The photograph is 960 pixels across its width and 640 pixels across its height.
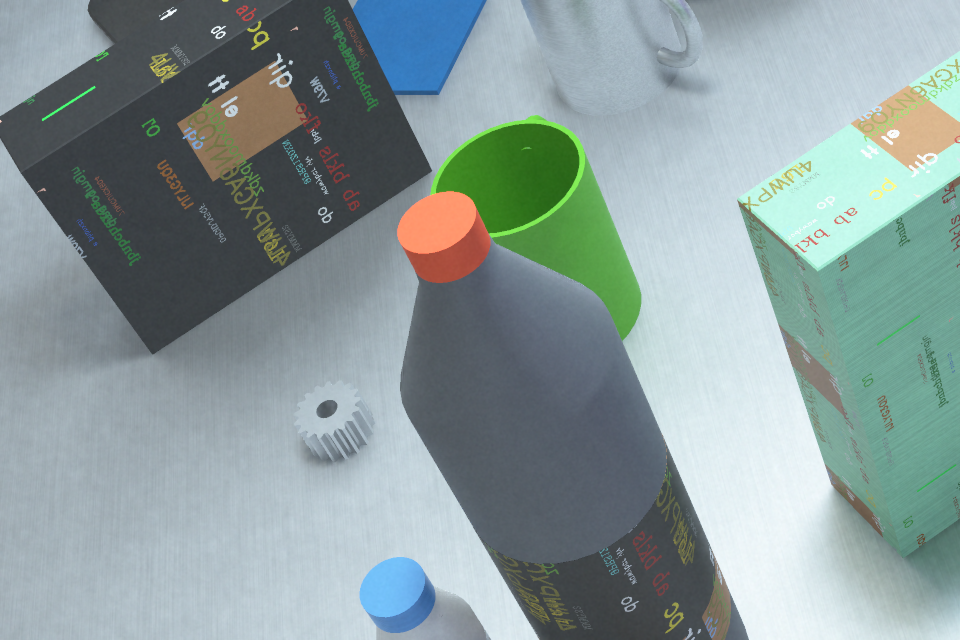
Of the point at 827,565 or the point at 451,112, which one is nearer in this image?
the point at 827,565

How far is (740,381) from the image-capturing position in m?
0.957

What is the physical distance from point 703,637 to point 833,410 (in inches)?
4.60

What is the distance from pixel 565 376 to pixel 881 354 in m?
0.165

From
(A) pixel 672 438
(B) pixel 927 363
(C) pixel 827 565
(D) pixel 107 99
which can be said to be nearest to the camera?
(B) pixel 927 363

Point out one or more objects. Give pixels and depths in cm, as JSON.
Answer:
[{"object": "bottle", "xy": [551, 441], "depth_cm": 67.2}]

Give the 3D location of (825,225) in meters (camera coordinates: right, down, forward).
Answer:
(0.138, -0.038, 0.722)

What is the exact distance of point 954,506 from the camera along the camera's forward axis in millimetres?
849

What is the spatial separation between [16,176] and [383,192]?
1.042ft

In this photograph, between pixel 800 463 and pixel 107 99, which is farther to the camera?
pixel 107 99

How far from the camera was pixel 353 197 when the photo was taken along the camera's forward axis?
1.132 meters

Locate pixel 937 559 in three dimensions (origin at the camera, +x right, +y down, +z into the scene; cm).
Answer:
(21.5, 11.3, 84.8)

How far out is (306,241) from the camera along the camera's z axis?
3.719ft

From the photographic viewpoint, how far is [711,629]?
0.797 metres

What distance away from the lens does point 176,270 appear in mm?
1099

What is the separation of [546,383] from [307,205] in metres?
0.482

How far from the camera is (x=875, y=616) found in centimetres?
83.9

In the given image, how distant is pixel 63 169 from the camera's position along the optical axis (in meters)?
1.023
